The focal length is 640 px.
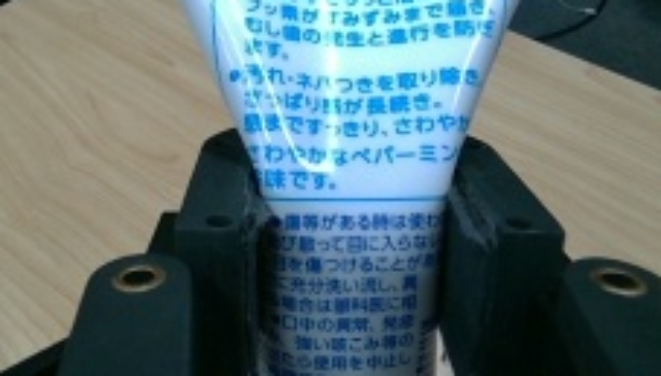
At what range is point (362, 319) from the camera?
0.293ft

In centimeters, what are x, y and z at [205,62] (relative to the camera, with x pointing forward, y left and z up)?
(44.1, 8.9, 8.9)

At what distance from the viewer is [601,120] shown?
1.293 ft

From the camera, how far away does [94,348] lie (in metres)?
0.06

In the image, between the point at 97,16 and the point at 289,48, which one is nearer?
the point at 289,48

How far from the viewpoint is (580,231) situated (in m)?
0.34

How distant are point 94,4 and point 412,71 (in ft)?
1.55

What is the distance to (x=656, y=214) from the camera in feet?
1.14

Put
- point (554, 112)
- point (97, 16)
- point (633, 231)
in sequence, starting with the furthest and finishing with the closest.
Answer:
1. point (97, 16)
2. point (554, 112)
3. point (633, 231)

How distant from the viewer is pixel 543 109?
15.80 inches

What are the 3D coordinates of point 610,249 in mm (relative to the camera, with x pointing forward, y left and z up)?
(333, -141, -31)

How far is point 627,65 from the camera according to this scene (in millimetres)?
1430

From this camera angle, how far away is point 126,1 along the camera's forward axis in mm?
496

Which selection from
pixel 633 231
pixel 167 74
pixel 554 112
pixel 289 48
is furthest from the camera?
pixel 167 74

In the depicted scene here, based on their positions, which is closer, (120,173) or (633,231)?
(633,231)

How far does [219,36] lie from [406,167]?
0.03m

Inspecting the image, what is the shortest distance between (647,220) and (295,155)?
31.0cm

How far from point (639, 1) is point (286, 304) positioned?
5.734 feet

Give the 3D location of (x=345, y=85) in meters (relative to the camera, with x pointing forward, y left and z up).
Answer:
(0.087, -0.002, 0.014)

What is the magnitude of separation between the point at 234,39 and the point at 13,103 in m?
0.39

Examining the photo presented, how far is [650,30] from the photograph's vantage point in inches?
59.50

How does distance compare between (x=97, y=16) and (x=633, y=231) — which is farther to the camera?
(x=97, y=16)

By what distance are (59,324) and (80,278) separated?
0.03 metres
